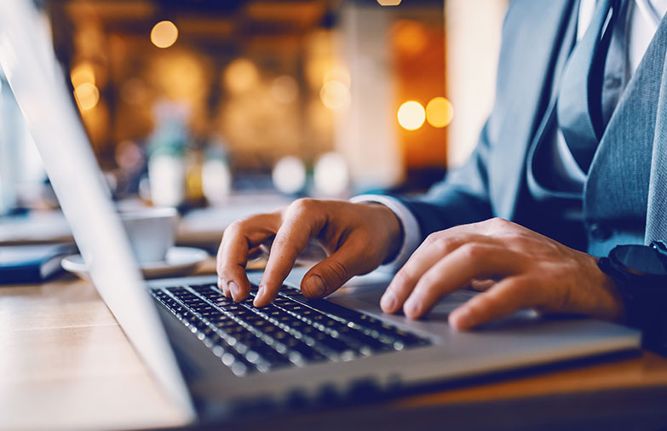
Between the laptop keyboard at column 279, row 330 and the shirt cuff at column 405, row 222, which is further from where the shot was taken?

The shirt cuff is the more distant one.

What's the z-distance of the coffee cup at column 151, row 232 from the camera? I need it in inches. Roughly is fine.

32 inches.

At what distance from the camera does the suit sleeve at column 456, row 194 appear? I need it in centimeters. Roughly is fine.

Roughly 93 centimeters from the viewpoint.

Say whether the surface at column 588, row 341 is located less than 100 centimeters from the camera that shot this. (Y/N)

Y

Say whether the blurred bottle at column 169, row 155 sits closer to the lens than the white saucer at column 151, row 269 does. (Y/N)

N

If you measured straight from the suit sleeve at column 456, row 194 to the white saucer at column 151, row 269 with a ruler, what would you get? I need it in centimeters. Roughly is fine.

Just about 39 centimeters.

